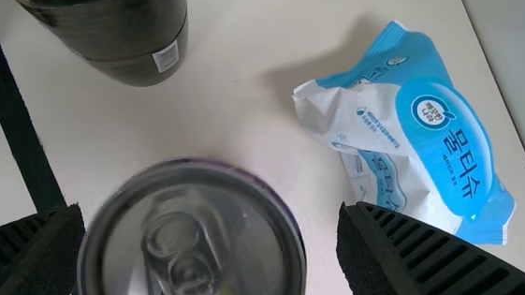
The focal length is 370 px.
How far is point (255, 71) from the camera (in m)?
0.245
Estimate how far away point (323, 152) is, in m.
0.247
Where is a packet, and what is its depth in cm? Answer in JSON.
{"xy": [411, 141], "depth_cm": 17.9}
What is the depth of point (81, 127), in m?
0.238
